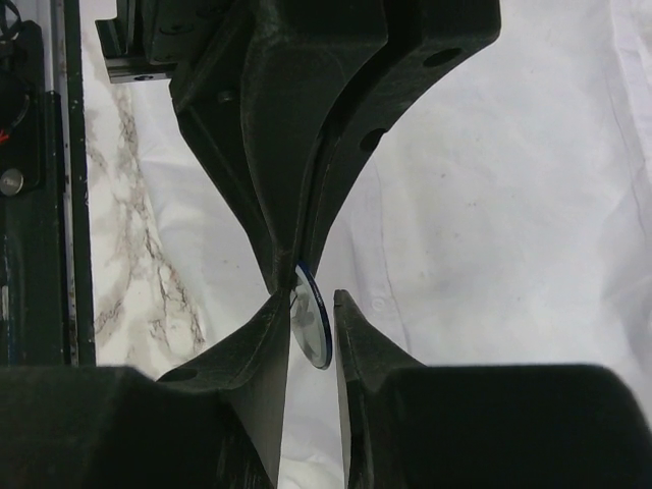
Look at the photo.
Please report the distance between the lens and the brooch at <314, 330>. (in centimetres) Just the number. 13.8
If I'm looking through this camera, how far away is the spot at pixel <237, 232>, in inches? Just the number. 12.6
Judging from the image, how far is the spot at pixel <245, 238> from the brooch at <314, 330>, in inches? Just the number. 7.6
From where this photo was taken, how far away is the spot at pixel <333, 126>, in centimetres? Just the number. 9.9
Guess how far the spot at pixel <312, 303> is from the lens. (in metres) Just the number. 0.136
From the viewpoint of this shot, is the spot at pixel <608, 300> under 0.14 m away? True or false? False
